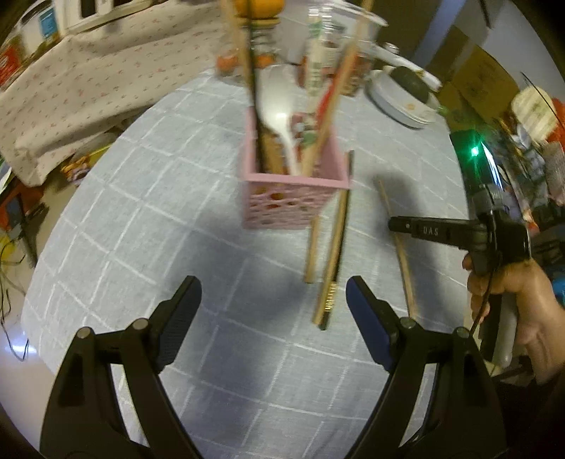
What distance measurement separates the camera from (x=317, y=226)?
238 millimetres

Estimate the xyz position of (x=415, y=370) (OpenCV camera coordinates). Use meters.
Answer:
(0.045, 0.047, 0.046)

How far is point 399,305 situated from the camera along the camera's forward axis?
0.216 meters

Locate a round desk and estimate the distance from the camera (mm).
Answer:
[148, 226], 209 mm

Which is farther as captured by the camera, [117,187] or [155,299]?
[117,187]

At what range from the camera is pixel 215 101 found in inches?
11.87

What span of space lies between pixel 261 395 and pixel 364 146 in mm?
361

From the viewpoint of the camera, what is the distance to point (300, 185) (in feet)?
0.487

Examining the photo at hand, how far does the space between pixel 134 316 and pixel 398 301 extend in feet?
0.965

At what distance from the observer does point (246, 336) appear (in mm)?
184

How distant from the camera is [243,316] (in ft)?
0.628

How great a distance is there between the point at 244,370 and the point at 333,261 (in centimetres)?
14.5

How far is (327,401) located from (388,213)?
24.3cm

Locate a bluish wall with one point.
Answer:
[530, 46]

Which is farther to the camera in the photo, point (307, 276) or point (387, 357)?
point (307, 276)

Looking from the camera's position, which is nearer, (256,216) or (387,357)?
(387,357)

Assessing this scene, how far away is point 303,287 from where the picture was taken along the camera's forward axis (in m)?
0.212

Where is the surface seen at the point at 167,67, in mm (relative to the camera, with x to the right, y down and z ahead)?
(-264, -388, 392)

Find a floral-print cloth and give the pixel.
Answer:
(88, 88)

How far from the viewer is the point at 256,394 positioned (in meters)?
0.160
